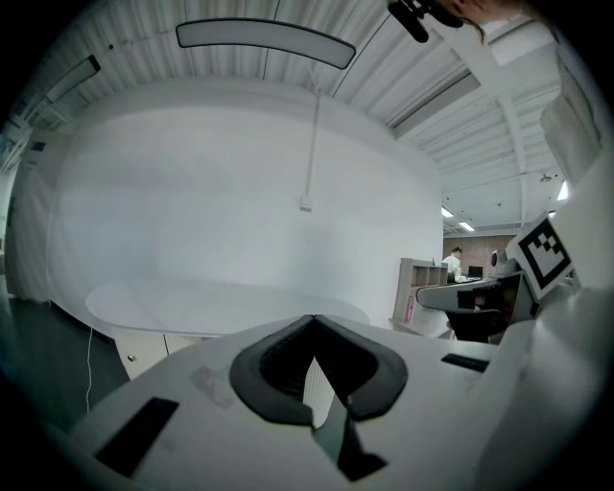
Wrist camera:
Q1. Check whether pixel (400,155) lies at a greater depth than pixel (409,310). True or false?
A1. True

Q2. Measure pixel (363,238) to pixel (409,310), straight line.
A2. About 79.4 cm

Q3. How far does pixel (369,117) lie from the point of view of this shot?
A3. About 122.1 cm

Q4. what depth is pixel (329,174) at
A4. About 103.5 cm

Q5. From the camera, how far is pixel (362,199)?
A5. About 112.0 cm

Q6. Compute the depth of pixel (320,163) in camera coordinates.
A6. About 101.6 cm

